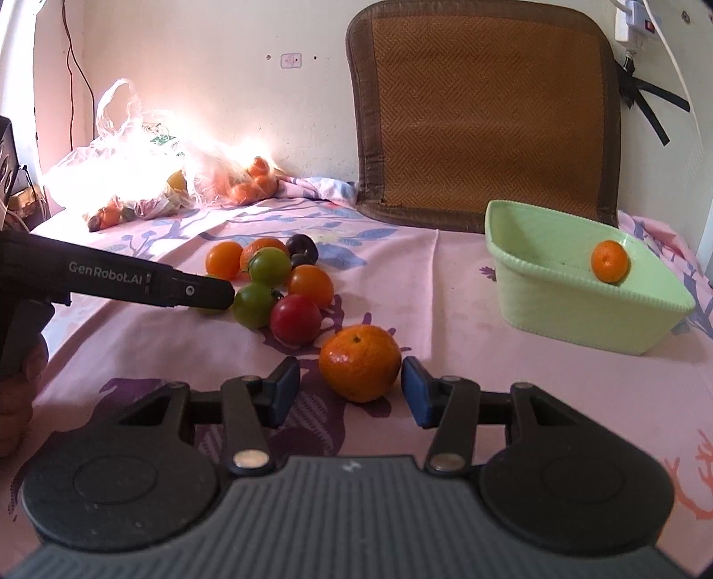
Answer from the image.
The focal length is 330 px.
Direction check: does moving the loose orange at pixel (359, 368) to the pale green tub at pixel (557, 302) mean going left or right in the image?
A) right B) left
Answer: A
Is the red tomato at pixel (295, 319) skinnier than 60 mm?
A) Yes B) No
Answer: A
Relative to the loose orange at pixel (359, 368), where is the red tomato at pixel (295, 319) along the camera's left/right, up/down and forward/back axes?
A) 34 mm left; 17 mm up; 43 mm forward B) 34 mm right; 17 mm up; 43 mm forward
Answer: A
